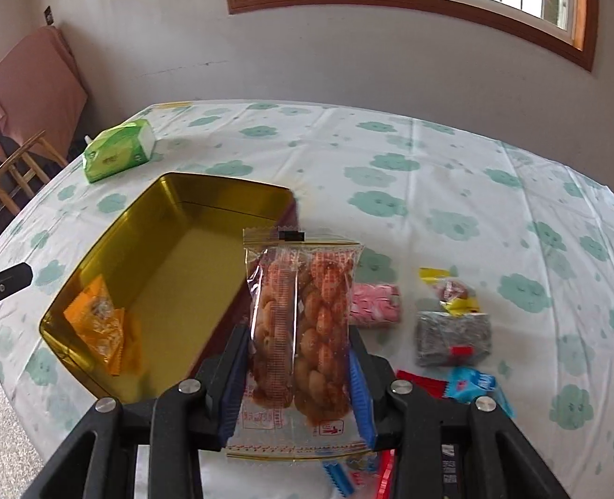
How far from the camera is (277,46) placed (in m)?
1.017

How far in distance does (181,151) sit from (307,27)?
2.956ft

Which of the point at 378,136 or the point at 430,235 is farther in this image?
the point at 378,136

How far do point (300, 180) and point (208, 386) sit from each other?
1.027ft

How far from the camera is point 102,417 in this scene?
0.054m

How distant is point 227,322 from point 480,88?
117.9 centimetres

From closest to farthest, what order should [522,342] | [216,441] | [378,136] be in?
[216,441], [522,342], [378,136]

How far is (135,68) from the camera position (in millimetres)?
1285

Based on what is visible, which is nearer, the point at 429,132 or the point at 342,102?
the point at 429,132

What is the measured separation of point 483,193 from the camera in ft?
1.086

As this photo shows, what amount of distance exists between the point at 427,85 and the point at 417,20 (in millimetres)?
269

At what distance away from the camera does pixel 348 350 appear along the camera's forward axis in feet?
0.341

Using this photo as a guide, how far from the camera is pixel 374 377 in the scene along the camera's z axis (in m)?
0.082

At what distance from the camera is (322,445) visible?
0.089 metres

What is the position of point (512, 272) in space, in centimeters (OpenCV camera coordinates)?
(21.8, 2.2, 24.7)

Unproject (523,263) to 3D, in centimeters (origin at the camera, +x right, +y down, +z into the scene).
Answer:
(23.9, 1.4, 25.3)

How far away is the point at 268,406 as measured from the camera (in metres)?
0.096
